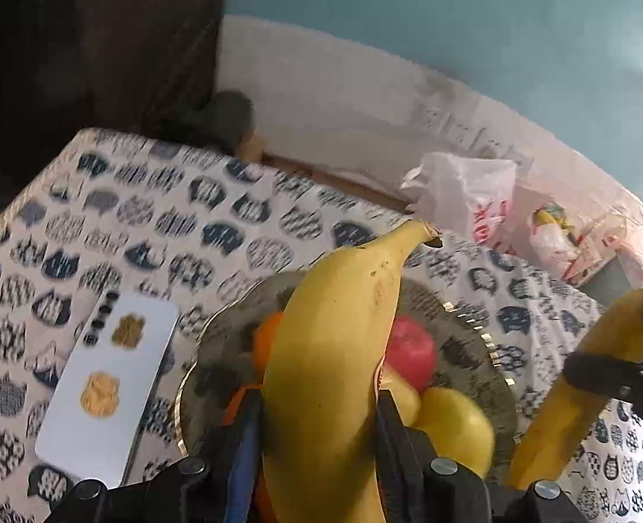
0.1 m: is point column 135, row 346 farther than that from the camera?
yep
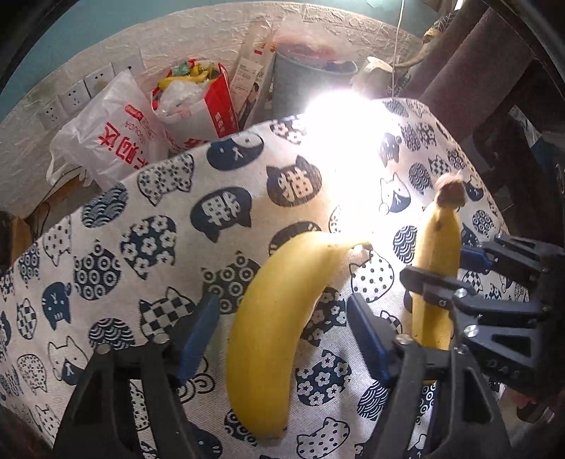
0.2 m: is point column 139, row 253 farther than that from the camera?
nope
